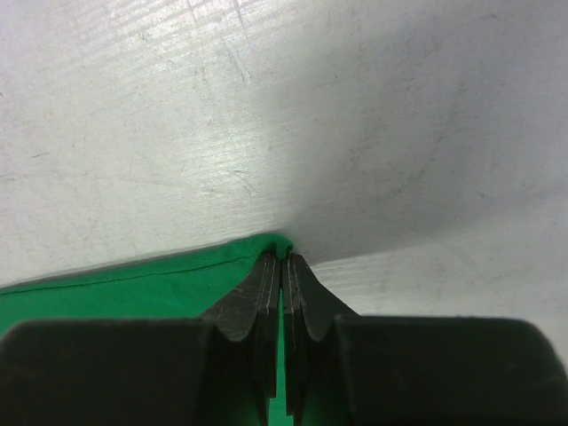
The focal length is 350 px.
From this vantage point, how far off is the point at <505, 98> in mm? Roughly is fine. About 101 mm from the camera.
What is the Euclidean distance between the point at <145, 222> and the point at <203, 33> in mm? Roughly is fine. 80 mm
Estimate how far from the lens the point at <80, 361> is. Give it in mm. Roughly is fine. Close to 31 mm.
For my depth test, please say which of the point at <409, 204> and the point at <203, 33> is the farther object. My answer is the point at <409, 204>.
What's the camera's distance to the point at <145, 222> in mm? Roughly is fine. About 145 mm.
Estimate the true distance between the point at <409, 204> and the point at <295, 37>. Give it in mm. Roughly is fine. Roughly 69 mm.
the point at <253, 412> vs the point at <295, 37>, which is further away That would be the point at <295, 37>.
